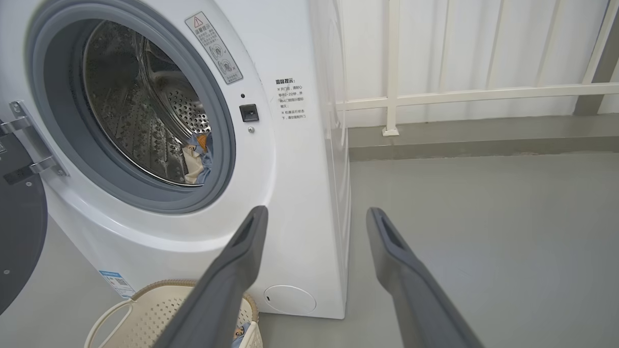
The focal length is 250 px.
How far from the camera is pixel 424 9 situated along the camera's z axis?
869 mm

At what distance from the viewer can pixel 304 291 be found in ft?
1.569

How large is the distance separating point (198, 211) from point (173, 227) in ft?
0.257

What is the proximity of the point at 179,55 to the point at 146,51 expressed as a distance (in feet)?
1.577

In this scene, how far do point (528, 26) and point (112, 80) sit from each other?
1.295 m

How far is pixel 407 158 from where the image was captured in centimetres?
105.0

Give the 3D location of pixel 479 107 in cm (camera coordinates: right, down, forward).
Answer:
(74.1, -28.7, 106.0)

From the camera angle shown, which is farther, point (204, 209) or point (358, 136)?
point (358, 136)

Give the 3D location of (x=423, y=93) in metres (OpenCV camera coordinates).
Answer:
(0.472, -0.332, 1.018)

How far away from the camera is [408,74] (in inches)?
39.22

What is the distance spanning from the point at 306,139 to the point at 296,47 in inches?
4.14

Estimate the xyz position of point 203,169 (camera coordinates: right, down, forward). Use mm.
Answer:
(-244, -9, 573)

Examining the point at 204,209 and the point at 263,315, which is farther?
the point at 263,315

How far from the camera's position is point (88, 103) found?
44.7 centimetres

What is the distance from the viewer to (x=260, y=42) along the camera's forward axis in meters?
0.260

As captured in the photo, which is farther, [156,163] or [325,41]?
[156,163]

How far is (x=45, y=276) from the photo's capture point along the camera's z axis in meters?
0.749

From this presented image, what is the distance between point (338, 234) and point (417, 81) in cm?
85.0

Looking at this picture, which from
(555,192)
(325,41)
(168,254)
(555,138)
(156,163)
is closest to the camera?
(325,41)

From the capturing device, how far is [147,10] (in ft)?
0.906

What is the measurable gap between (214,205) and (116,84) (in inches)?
16.21

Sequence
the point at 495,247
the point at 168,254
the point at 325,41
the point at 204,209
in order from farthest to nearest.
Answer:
the point at 495,247, the point at 168,254, the point at 204,209, the point at 325,41

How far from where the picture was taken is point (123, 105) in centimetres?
57.8
